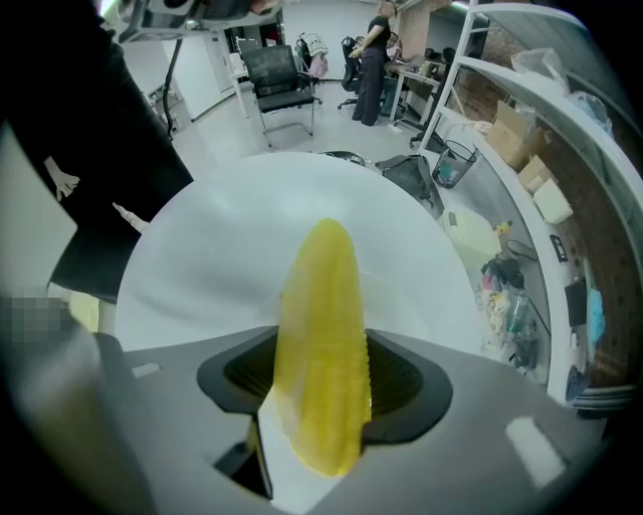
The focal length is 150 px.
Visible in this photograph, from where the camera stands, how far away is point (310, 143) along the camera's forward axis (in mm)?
1352

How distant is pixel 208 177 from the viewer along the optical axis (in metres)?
0.18

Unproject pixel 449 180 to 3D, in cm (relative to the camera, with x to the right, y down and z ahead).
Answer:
(82.6, -48.7, 76.6)

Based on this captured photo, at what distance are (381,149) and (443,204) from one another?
94.5 cm

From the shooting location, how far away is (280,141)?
4.524 feet

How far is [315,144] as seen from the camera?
134.1 cm

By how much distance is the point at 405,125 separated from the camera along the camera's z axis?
1545 millimetres

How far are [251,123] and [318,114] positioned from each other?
95.5 cm

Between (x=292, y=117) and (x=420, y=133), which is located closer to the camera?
(x=420, y=133)

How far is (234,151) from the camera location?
1.35 metres

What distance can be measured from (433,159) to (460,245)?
1009mm

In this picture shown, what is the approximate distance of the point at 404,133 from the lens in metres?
1.46

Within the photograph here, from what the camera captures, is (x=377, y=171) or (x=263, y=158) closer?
(x=263, y=158)

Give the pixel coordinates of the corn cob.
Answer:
(325, 342)

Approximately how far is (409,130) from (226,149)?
229.8 centimetres

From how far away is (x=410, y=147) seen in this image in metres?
1.33

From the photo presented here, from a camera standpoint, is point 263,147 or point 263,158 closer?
point 263,158

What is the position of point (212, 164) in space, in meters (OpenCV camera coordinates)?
(-1.217, -0.986, 1.290)
